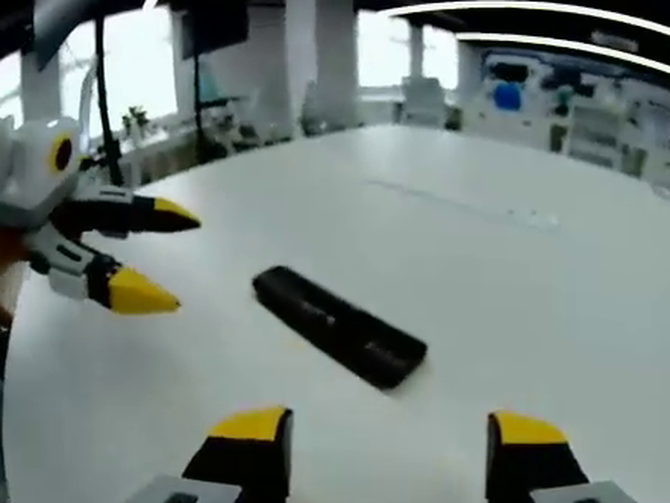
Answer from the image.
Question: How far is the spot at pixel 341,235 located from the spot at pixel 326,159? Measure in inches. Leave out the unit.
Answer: 14.3

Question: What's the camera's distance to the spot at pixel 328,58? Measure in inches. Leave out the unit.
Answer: 133.8

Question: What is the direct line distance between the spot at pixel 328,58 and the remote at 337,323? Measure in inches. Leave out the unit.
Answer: 157.0

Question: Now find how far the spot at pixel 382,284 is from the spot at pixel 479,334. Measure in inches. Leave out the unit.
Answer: 3.7

